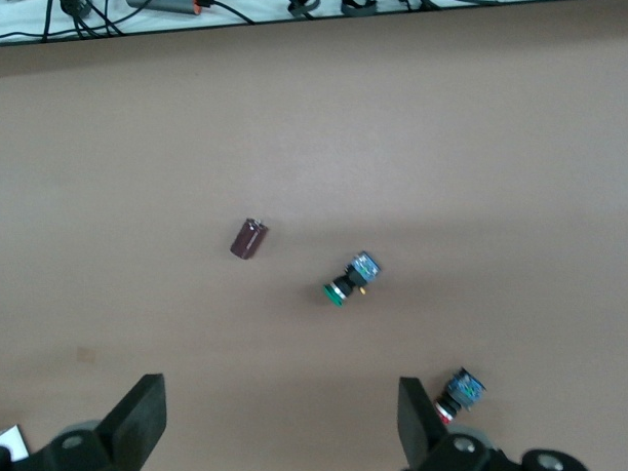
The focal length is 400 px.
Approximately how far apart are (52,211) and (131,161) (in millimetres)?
145

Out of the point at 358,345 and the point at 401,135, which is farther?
the point at 358,345

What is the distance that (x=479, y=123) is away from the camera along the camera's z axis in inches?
20.54

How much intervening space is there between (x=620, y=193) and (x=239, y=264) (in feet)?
1.70

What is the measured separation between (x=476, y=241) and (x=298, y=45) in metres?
0.36

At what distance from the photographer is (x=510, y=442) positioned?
0.56m

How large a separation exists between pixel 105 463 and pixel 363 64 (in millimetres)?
525

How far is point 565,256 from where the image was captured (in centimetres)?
53.1

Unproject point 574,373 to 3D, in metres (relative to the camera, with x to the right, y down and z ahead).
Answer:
(0.362, 0.191, 0.547)

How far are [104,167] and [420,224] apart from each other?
1.487 feet

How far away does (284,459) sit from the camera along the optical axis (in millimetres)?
592

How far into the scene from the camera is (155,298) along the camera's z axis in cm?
58.0

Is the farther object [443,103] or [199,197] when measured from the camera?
[199,197]

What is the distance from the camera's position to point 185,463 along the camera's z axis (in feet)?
1.98

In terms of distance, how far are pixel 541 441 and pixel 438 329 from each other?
222 millimetres

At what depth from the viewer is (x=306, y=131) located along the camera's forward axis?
539mm

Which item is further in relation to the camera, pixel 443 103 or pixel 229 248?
pixel 229 248

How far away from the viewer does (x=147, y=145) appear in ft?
1.83

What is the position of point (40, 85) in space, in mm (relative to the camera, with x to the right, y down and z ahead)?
(-389, -213, 560)

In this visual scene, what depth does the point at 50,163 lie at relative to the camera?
570 mm

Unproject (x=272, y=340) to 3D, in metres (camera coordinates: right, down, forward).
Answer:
(-0.060, 0.152, 0.573)
